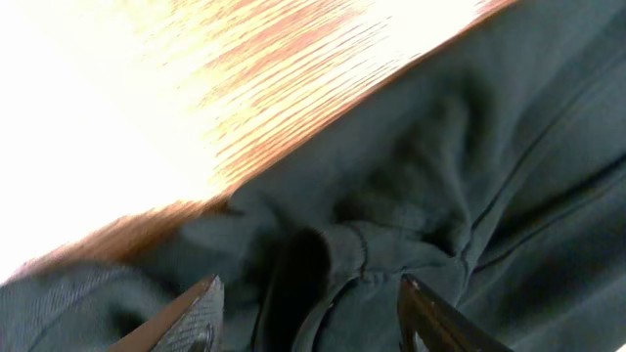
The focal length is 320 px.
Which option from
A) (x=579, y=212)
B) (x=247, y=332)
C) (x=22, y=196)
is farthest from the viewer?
(x=579, y=212)

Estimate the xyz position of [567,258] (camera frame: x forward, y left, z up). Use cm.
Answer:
(17.6, -14.2, -4.6)

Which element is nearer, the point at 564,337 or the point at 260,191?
the point at 260,191

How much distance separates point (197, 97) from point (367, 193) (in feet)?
0.270

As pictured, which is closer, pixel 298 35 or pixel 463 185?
pixel 298 35

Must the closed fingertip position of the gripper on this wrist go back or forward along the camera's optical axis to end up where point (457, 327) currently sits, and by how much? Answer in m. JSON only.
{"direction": "back", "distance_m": 0.032}

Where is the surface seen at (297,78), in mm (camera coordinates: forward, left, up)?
(131, 7, 40)

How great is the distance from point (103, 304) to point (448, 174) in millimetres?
153

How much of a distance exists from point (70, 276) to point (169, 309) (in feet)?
0.251

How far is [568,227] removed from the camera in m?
0.175

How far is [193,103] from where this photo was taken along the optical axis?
0.122 meters

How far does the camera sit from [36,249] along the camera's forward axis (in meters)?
0.118

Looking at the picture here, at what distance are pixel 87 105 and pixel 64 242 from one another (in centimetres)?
5.3

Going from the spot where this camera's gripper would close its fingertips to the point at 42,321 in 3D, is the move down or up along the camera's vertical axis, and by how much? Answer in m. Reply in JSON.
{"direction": "down", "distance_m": 0.020}

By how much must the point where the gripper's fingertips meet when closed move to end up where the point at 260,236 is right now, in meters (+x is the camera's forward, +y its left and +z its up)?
(0.041, 0.022, 0.008)

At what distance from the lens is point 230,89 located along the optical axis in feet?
0.410

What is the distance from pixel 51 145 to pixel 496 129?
7.33 inches

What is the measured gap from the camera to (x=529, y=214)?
0.557ft

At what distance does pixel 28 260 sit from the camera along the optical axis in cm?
11.8

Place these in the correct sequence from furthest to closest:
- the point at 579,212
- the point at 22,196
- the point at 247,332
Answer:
the point at 579,212, the point at 247,332, the point at 22,196

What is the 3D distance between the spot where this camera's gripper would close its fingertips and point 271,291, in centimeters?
4.8

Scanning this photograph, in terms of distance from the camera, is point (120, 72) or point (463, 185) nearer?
point (120, 72)

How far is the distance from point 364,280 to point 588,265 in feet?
0.455

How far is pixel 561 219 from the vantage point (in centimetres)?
17.3

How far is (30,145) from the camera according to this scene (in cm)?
11.1

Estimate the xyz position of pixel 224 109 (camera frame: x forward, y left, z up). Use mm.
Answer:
(126, 36, 27)

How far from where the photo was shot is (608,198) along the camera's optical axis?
0.177 m
